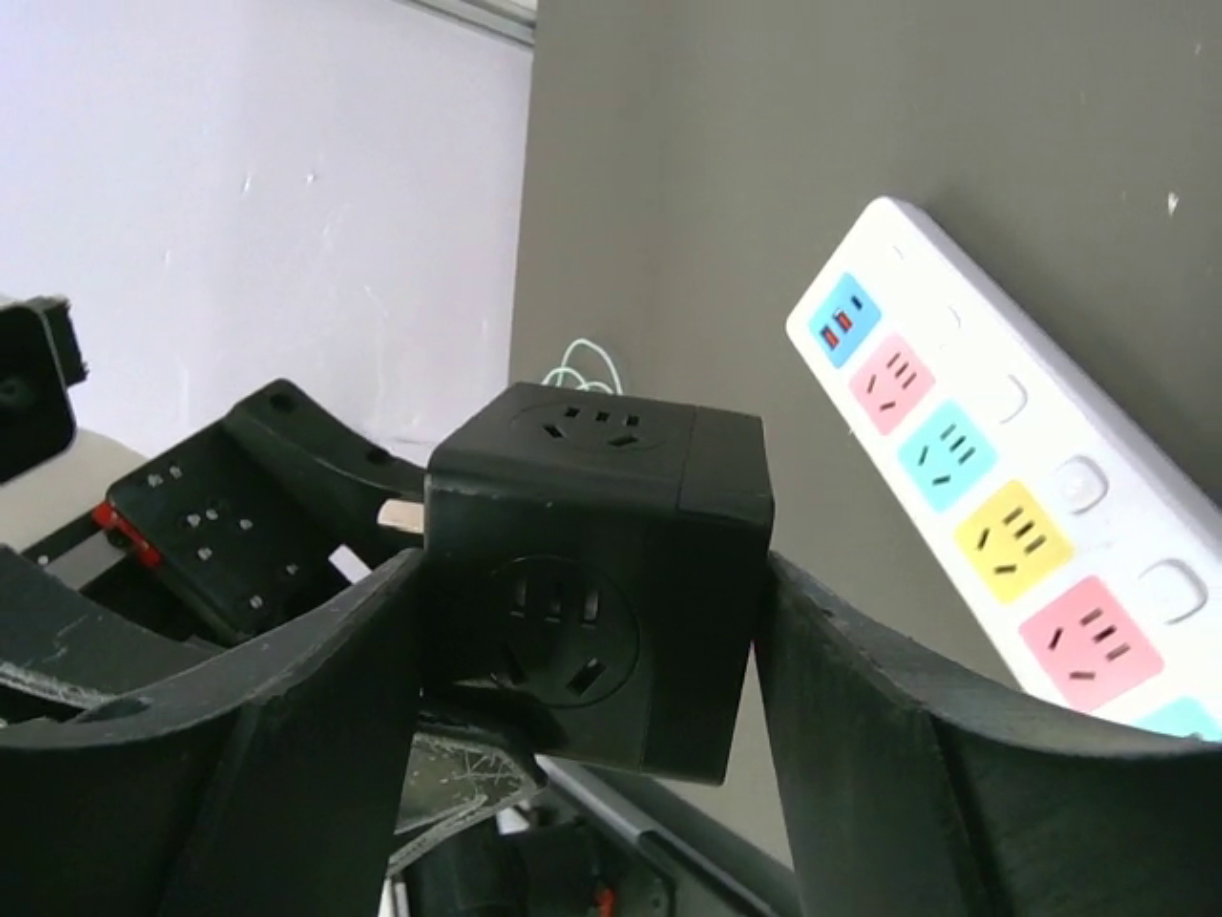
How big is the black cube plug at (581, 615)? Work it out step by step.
True span ≈ 7.6 cm
Opposite edges: (559, 754), (616, 398)
Span in pixels = √((616 − 559)² + (754 − 398)²) = 361 px
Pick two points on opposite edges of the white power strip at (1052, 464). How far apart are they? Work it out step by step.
True span ≈ 8.2 cm
Opposite edges: (945, 570), (1114, 404)
Span in pixels = √((1114 − 945)² + (570 − 404)²) = 237 px
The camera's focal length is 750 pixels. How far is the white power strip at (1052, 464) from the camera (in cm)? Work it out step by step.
Depth = focal length × true span / span in pixels = 750 × 8.2 / 237 = 25.9 cm
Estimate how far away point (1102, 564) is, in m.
0.237
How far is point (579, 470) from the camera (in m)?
0.127
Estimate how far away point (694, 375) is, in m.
0.488
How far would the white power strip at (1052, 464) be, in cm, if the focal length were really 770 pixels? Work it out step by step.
Depth = focal length × true span / span in pixels = 770 × 8.2 / 237 = 26.6 cm
